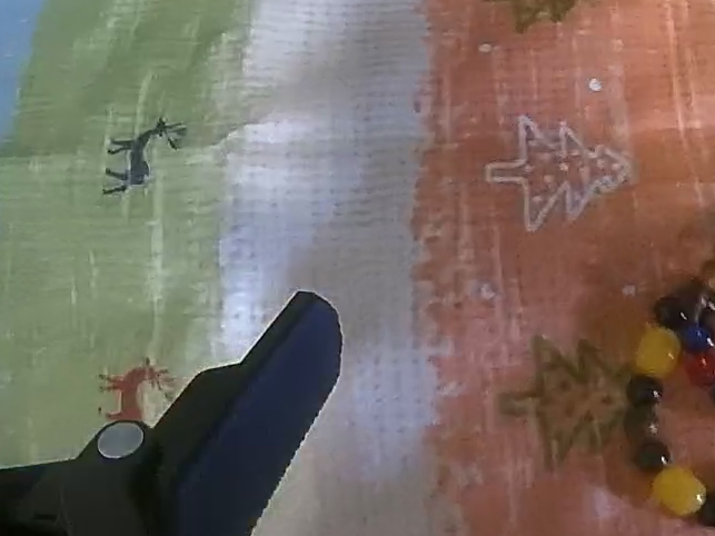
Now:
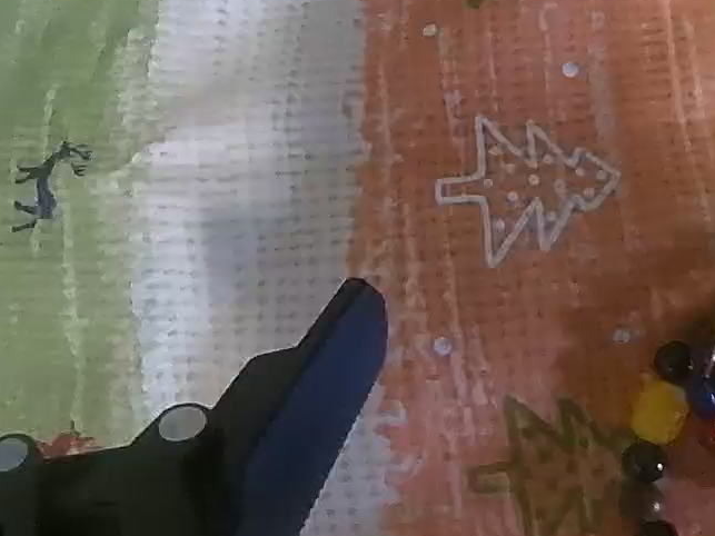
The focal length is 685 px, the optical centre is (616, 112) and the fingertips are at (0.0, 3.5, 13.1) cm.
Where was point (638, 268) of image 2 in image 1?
[644, 238]
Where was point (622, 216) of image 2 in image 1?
[632, 197]
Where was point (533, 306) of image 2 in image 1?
[560, 263]
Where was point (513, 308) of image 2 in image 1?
[544, 264]
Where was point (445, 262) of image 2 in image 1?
[491, 227]
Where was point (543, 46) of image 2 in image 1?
[574, 64]
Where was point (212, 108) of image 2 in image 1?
[301, 98]
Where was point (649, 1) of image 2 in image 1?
[659, 33]
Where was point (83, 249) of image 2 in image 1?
[173, 210]
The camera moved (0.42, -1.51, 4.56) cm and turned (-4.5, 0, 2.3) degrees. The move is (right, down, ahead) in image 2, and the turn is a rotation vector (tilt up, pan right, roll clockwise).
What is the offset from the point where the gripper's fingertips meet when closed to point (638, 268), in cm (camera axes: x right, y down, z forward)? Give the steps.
Same point in image 1: (644, 238)
Lens distortion: small
Without the rotation = (644, 238) rotated by (4.5, 0, -2.3) degrees = (648, 182)
Shift in y = 182 − 268 = -86 px
Pixels from centre = 182 − 112 = 70 px
Depth = (focal length × move down − pixels from centre × move ahead) ÷ shift = (685 × (-1.51) − 70 × 4.56) ÷ (-86) = (-1034.35 − 319.2) ÷ (-86) = -1353.55 ÷ (-86) = 15.7 cm
Right of the camera = (x − centre x) × depth ÷ focal length = (638 − 616) × 15.7 ÷ 685 = 0.5 cm
Down from the camera = (y − centre y) × depth ÷ focal length = (268 − 112) × 15.7 ÷ 685 = 3.6 cm
From the fingertips = (right, down, depth) − fingertips = (0.5, 3.6, 15.7) − (0.0, 3.5, 13.1) = (0.5, 0.1, 2.6) cm
Would closing now pinch that exact spot? no
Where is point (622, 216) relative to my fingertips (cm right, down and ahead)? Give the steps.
Same point in image 1: (632, 197)
Lens distortion: small
Without the rotation = (632, 197) rotated by (4.5, 0, -2.3) degrees = (634, 142)
Shift in y = 142 − 216 = -74 px
Pixels from centre = 142 − 112 = 30 px
Depth = (focal length × move down − pixels from centre × move ahead) ÷ shift = (685 × (-1.51) − 30 × 4.56) ÷ (-74) = (-1034.35 − 136.8) ÷ (-74) = -1171.15 ÷ (-74) = 15.8 cm
Right of the camera = (x − centre x) × depth ÷ focal length = (622 − 616) × 15.8 ÷ 685 = 0.1 cm
Down from the camera = (y − centre y) × depth ÷ focal length = (216 − 112) × 15.8 ÷ 685 = 2.4 cm
From the fingertips = (right, down, depth) − fingertips = (0.1, 2.4, 15.8) − (0.0, 3.5, 13.1) = (0.1, -1.1, 2.7) cm
Would closing now pinch that exact spot? no
